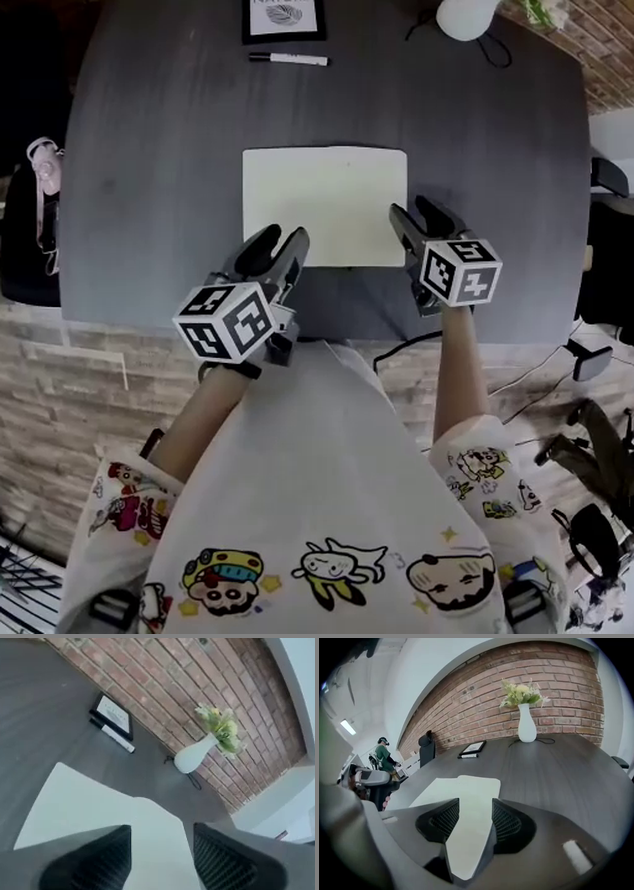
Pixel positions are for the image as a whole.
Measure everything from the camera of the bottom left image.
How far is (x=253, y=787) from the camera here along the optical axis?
100.1 cm

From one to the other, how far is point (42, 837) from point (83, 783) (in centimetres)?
10.3

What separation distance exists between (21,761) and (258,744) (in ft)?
3.302

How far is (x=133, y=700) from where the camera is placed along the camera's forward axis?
0.626m

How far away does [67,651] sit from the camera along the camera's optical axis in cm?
48.6

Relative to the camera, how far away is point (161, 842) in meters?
0.262

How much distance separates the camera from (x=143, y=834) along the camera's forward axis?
24.6 centimetres

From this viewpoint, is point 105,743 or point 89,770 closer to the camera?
point 89,770

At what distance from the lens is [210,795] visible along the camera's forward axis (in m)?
0.787

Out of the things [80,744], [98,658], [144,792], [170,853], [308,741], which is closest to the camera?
[170,853]

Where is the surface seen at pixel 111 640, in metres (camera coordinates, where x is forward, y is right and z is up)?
(0.486, -0.186, 0.472)

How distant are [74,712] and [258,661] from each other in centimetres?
78.7

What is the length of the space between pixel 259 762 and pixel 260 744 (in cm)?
13.9

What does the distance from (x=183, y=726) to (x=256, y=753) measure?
0.508m

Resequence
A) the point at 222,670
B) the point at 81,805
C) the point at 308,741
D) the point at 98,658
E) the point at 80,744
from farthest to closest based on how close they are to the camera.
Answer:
the point at 308,741, the point at 222,670, the point at 98,658, the point at 80,744, the point at 81,805

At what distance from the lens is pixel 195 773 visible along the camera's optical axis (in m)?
0.824

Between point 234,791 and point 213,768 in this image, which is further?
point 234,791

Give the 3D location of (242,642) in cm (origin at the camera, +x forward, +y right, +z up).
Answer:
(50.6, 36.7, 52.6)

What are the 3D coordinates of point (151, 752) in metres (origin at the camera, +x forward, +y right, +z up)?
(0.552, -0.022, 0.042)

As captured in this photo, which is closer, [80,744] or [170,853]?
[170,853]

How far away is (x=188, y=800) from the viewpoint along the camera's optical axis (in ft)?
1.682

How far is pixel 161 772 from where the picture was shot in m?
0.501

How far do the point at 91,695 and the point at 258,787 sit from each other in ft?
3.836
